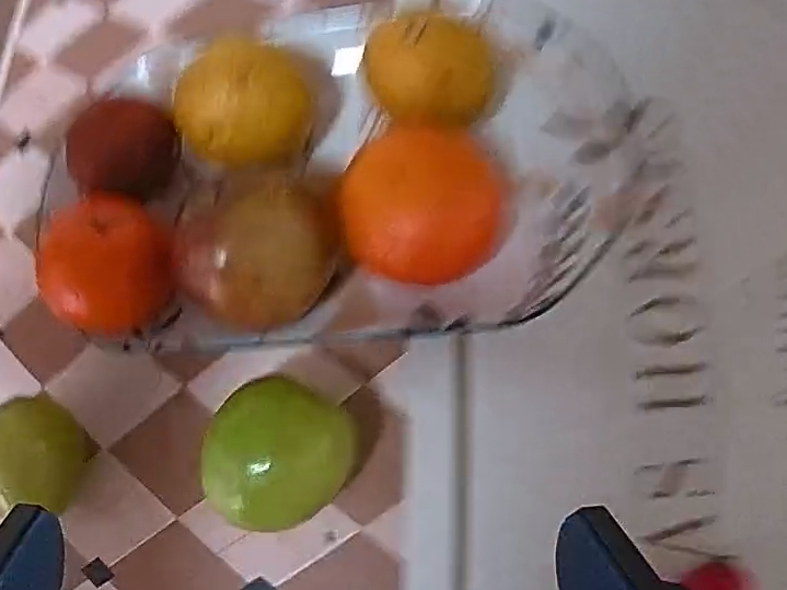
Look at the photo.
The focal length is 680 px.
<question>gripper aperture needed for the orange near [418, 198] in m? Answer in JSON.</question>
<answer>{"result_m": 0.061}</answer>
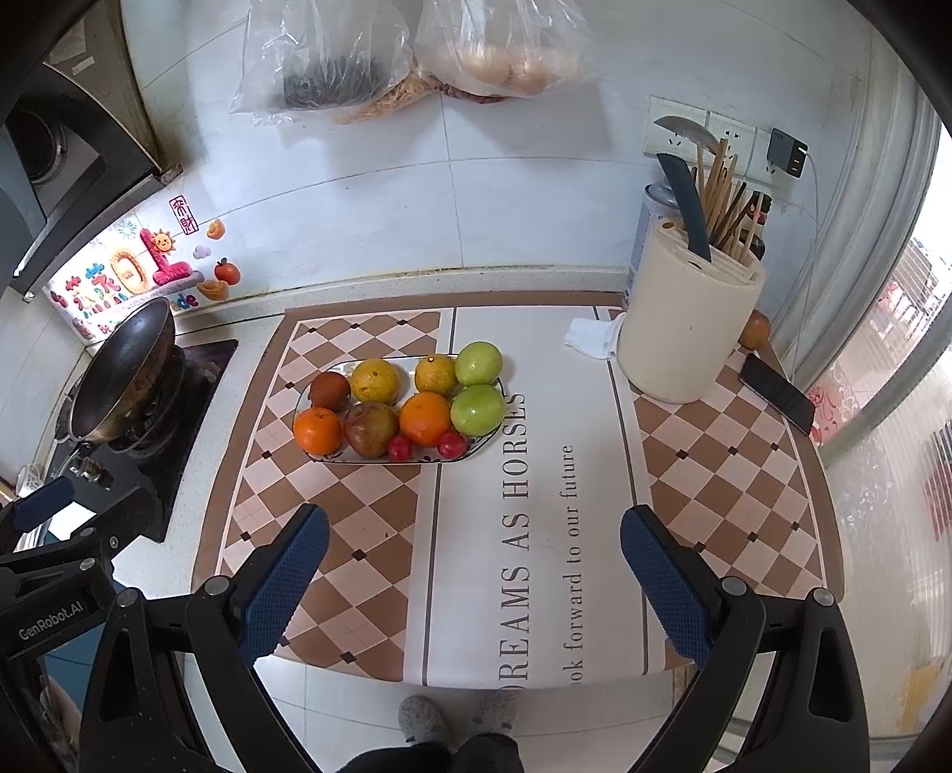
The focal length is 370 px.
<question>gripper aperture needed for the brown fruit near [372, 425] in m? Answer in JSON.</question>
<answer>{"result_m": 0.062}</answer>
